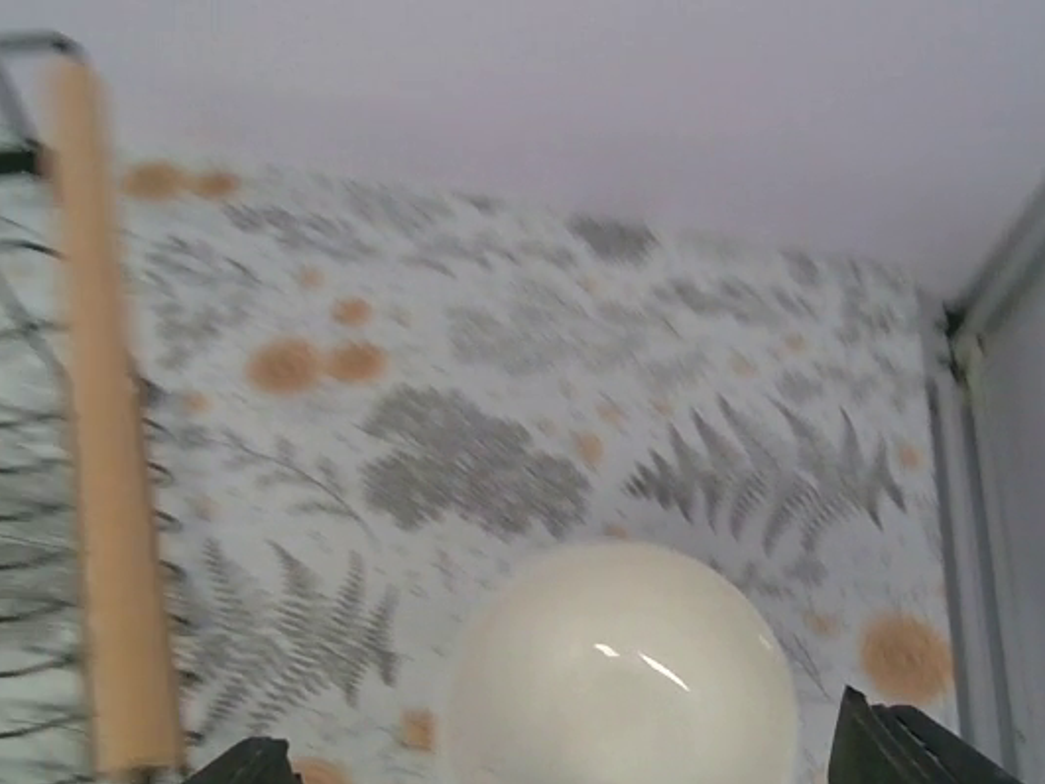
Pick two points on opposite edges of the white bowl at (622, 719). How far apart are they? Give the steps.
Real size ≈ 12.1 cm
Edges: (437, 728), (799, 728)
Apparent size = 799 − 437 = 362 px
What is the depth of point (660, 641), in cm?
31.4
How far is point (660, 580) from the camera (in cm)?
30.3
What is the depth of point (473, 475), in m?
0.450
